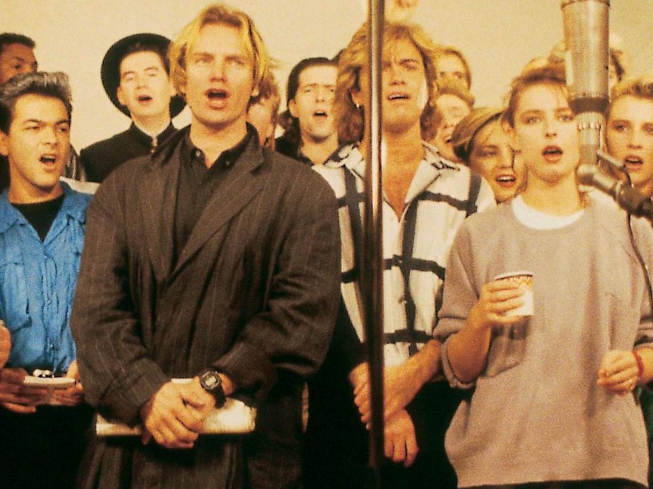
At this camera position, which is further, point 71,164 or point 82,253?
point 71,164

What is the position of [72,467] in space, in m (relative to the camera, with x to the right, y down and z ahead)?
(-0.58, 0.50, 2.75)

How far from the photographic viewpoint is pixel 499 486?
2619 mm

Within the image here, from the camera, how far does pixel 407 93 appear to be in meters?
3.30

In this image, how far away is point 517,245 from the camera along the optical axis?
278 cm

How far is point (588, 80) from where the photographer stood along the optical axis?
1.68m

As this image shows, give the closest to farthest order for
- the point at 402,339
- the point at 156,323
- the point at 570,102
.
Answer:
the point at 570,102 < the point at 156,323 < the point at 402,339

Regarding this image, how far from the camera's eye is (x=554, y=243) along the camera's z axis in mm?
2769

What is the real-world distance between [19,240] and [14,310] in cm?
17

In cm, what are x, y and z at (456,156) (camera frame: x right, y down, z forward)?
(37, -26, 362)

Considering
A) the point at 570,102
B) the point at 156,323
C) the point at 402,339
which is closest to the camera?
the point at 570,102

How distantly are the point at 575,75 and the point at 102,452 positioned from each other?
1286 millimetres

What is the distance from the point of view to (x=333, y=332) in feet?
9.14

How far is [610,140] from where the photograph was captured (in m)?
3.21

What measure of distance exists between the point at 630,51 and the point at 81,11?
6.66 feet

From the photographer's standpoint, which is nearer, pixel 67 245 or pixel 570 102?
pixel 570 102

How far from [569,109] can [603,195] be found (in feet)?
0.83

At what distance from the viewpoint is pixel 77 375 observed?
2.65 metres

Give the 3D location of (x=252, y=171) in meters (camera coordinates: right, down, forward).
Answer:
(-0.16, -0.16, 2.65)

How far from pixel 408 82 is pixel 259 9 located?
4.04 ft

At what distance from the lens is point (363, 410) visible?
282 cm

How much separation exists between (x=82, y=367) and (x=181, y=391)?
10.0 inches
